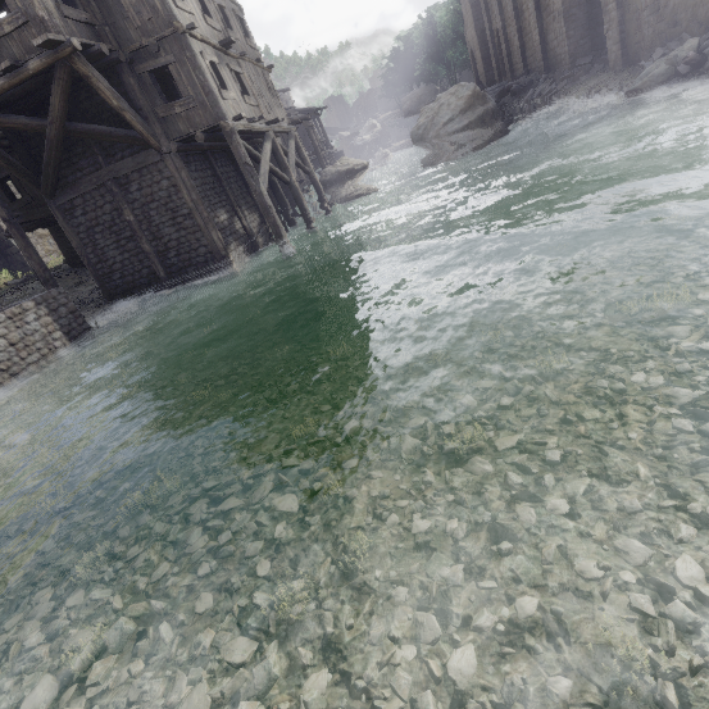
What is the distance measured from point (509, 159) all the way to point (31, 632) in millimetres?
18604

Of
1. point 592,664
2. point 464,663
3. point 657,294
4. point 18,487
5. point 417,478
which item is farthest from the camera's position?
point 18,487

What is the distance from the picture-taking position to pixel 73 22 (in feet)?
37.7

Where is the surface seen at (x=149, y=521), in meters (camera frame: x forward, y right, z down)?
(4.60, -2.18, 1.77)

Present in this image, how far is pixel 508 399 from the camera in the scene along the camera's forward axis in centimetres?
420

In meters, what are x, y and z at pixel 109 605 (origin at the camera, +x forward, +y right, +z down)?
(3.81, -2.13, 2.19)

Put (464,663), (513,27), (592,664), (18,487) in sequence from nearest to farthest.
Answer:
(592,664)
(464,663)
(18,487)
(513,27)

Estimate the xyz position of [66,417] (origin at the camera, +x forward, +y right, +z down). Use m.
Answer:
(8.01, -5.36, 1.15)

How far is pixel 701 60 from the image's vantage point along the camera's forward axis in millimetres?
12876

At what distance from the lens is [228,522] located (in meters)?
4.14

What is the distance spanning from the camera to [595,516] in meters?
2.87

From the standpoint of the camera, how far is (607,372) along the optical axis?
4029 mm

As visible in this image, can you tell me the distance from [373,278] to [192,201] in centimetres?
881

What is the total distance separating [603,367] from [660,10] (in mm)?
21464

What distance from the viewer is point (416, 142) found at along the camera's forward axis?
3103cm

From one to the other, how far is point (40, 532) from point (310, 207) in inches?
817

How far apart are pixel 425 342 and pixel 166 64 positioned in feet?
43.5

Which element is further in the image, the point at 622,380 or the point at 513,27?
the point at 513,27

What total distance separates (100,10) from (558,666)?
713 inches

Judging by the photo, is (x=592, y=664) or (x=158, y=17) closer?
(x=592, y=664)

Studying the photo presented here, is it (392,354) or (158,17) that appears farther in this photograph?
(158,17)

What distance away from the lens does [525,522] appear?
9.95 feet

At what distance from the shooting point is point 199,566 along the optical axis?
12.5ft
